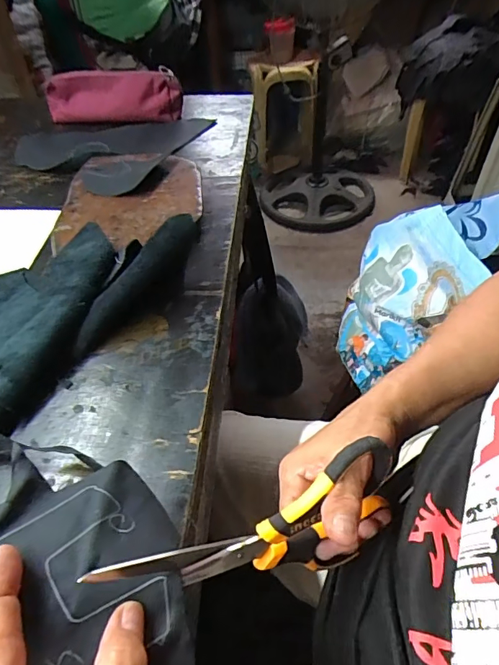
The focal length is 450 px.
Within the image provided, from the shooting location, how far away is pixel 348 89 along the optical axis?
5.796 ft

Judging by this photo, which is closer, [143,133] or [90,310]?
[90,310]

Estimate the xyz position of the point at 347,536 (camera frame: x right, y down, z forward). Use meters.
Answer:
(0.052, 0.107, 0.237)

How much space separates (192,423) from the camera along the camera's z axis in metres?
0.364

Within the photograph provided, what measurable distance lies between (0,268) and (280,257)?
1.161 metres

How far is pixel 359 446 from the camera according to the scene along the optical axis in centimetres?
26.6

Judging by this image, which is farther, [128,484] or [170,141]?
[170,141]

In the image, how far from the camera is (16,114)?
2.700ft

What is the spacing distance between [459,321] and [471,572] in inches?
7.90

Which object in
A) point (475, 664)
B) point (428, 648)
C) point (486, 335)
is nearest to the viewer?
point (475, 664)

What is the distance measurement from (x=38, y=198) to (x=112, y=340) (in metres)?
0.320

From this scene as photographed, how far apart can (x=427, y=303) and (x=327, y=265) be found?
1.116m

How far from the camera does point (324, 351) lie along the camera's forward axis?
134.3 cm

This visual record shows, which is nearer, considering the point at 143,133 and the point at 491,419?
the point at 491,419

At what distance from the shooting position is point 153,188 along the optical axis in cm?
58.8

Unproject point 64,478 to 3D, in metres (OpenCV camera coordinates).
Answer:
(-0.140, 0.110, 0.341)

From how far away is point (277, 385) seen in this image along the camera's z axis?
1100mm

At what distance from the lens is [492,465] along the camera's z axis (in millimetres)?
212

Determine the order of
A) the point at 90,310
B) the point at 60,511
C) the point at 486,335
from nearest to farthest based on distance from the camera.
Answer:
the point at 60,511, the point at 486,335, the point at 90,310

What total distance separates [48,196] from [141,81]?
26.8cm

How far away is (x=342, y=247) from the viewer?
1659 mm

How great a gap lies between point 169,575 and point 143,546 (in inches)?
0.83

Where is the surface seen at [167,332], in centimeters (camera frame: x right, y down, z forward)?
(-8.0, 0.0, 44.0)
